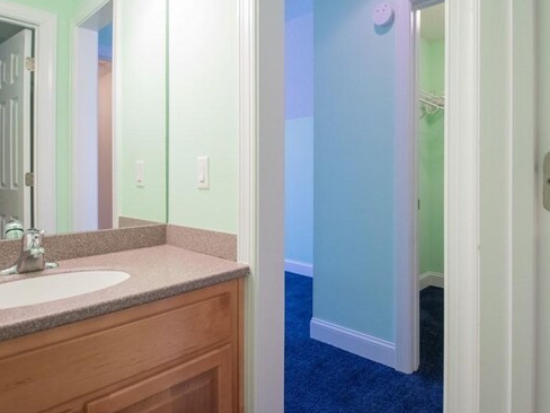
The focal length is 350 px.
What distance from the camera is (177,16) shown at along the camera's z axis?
4.66 feet

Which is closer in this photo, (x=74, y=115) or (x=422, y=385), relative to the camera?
(x=74, y=115)

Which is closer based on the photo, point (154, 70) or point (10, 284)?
point (10, 284)

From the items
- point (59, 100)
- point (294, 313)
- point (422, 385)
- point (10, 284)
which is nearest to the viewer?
point (10, 284)

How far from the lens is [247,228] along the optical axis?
3.76ft

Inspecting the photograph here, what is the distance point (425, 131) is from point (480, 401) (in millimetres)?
3397

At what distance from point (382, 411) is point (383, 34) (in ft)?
6.58

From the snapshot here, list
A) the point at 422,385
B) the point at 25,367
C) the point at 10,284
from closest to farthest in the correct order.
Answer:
1. the point at 25,367
2. the point at 10,284
3. the point at 422,385

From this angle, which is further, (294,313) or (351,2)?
(294,313)

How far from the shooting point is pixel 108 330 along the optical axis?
864mm

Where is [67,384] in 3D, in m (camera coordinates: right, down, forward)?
(-0.46, 0.39, 0.81)

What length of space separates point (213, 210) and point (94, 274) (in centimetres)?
43

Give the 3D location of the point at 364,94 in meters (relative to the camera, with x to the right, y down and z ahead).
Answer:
(0.56, -0.70, 2.11)

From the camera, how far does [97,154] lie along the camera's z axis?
59.1 inches

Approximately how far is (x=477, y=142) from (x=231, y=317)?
876 mm

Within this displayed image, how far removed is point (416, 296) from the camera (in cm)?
202

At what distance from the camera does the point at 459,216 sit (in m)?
0.55

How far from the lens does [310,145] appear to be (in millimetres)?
3912

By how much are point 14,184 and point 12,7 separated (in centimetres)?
61

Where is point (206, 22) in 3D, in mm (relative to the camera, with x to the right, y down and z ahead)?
(-258, -700, 1285)

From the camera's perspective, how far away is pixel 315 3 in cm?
231

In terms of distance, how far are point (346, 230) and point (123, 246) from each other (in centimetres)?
139

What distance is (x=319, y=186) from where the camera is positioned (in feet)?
7.97
